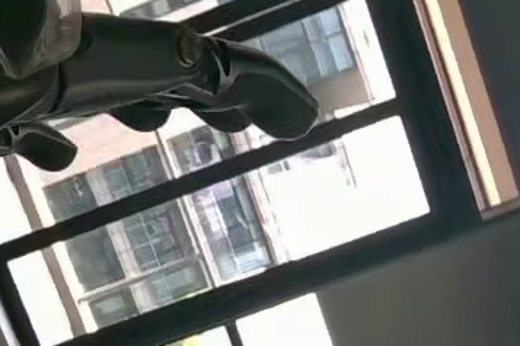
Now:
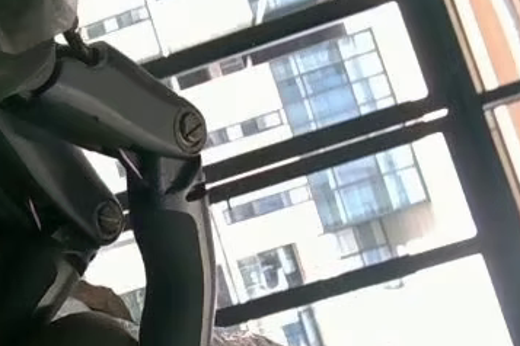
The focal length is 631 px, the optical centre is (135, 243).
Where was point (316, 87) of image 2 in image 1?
out of view
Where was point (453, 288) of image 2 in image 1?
[377, 150]
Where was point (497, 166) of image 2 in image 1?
[416, 27]
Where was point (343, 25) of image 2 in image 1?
out of view
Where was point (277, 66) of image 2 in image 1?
out of view
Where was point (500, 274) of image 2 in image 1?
[416, 134]
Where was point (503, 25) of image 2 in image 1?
out of view
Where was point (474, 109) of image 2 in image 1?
out of view
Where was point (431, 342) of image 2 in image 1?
[355, 202]
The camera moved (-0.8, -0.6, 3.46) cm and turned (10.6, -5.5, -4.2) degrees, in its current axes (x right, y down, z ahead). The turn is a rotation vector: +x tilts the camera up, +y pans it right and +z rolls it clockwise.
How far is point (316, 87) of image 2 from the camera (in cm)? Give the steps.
Same point in image 1: out of view, so can't triangulate
Depth ≈ 202.3 cm
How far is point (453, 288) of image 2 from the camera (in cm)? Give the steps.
Same point in image 1: (377, 150)
Lens distortion: small
Without the rotation = (377, 150) rotated by (-10.6, 5.5, 4.2) degrees = (449, 287)
Parallax in x = 449 − 453 = -4 px, too small to triangulate
Depth ≈ 192.9 cm
